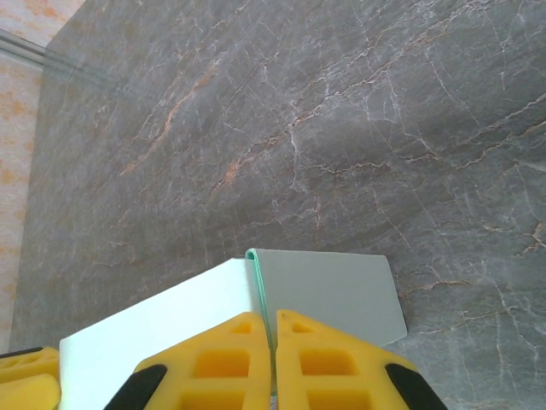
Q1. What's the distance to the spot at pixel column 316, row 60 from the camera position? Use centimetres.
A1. 20.0 centimetres

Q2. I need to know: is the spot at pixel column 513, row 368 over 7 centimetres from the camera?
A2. Yep

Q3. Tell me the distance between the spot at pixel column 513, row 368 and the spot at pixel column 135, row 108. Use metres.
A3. 0.351 metres

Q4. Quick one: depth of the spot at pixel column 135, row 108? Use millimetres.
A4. 335 millimetres

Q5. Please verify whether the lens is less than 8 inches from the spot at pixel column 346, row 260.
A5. Yep

